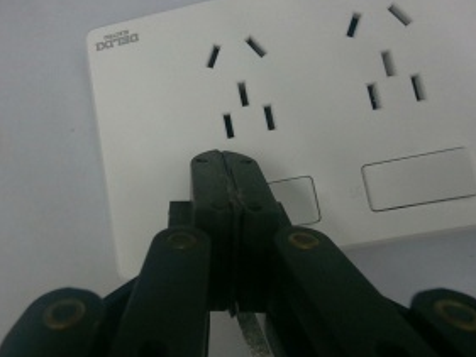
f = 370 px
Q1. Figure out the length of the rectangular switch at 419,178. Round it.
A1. 3 cm.

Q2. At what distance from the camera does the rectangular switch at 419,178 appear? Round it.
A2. 10 cm.

